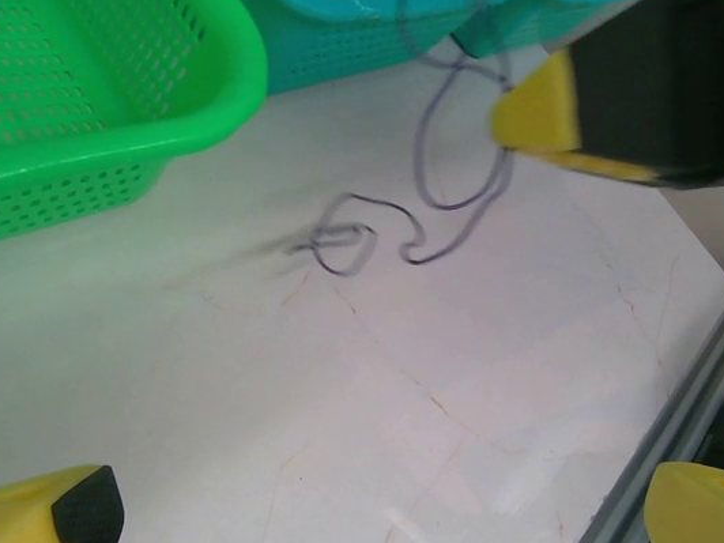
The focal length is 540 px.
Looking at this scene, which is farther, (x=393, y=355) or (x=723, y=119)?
(x=393, y=355)

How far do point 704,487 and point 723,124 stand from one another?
0.129m

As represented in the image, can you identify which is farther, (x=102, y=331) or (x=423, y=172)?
(x=423, y=172)

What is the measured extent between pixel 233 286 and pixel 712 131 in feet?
0.740

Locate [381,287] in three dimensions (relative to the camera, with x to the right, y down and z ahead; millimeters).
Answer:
(13, 11, 339)

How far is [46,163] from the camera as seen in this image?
0.173 meters

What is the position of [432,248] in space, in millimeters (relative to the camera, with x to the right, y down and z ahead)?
(50, -16, 377)

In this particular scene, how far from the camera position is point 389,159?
40.1 centimetres

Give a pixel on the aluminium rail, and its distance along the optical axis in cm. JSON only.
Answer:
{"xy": [672, 417], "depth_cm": 41.3}

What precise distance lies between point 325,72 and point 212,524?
0.294 metres

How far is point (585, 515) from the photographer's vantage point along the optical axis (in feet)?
1.072

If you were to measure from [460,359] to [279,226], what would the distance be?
0.464 ft

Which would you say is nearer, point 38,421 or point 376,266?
point 38,421

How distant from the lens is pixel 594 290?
44.2 cm

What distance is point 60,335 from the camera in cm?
24.0

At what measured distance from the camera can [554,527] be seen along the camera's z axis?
1.024 ft

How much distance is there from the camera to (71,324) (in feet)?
0.803

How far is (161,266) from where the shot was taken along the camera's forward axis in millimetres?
278
